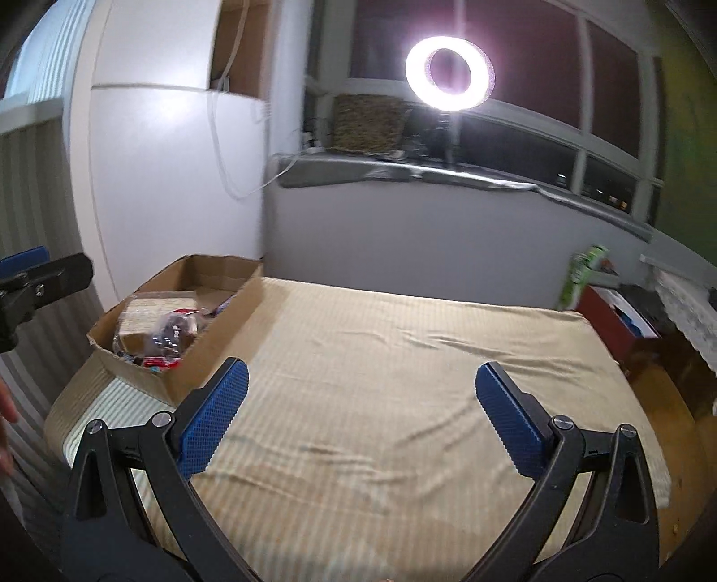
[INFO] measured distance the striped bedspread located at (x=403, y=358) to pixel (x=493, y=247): 25.2 inches.
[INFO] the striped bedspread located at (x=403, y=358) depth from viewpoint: 13.0 inches.
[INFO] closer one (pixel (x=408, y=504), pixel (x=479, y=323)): Pixel (x=408, y=504).
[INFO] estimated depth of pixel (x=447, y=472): 7.6 inches.
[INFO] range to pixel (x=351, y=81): 47.2 inches.
